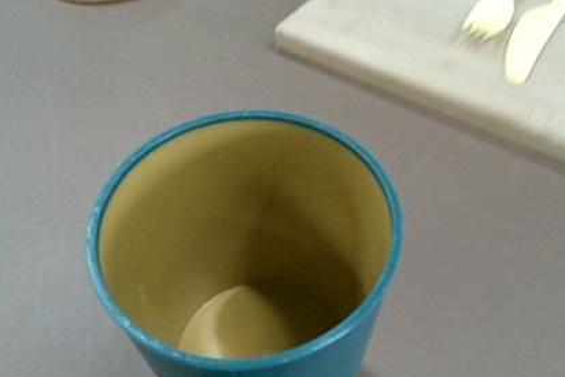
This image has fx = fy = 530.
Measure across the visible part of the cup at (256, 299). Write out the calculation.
Physical size ≈ 7.0 cm
Edges: (143, 355), (401, 228)
Size in the image = sqrt((401 - 143)^2 + (355 - 228)^2) = 288 px
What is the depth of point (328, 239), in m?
0.18
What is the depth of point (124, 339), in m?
0.26
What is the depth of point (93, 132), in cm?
34.7
